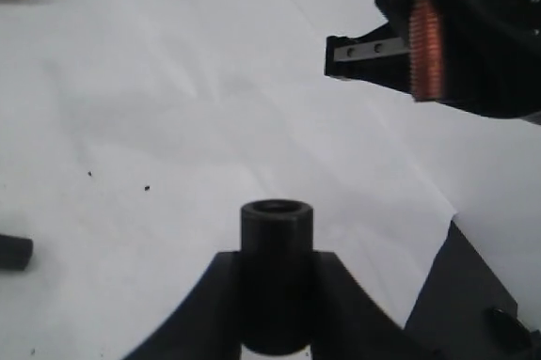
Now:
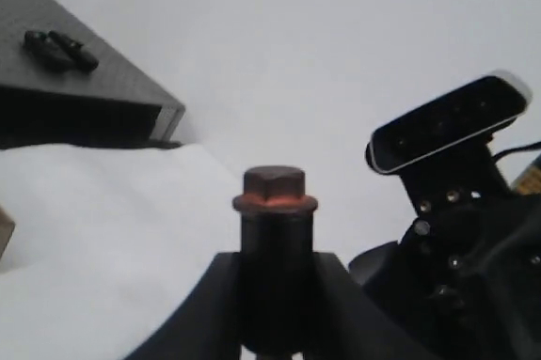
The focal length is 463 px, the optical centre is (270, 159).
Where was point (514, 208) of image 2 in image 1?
moved
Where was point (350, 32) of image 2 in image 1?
out of view
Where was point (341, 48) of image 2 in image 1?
out of view
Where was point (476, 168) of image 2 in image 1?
moved
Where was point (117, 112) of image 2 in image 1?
out of view
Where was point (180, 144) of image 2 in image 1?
out of view
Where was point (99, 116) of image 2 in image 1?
out of view
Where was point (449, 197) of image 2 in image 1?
moved
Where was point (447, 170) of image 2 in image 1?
moved
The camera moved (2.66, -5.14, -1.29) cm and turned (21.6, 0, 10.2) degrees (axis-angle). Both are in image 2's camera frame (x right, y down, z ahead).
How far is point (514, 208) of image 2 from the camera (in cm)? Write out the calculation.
Match in image 1: it moved, so can't triangulate
Estimated depth ≈ 18.6 cm
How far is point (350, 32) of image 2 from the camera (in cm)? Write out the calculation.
Match in image 1: out of view, so can't triangulate
Estimated depth ≈ 71.4 cm
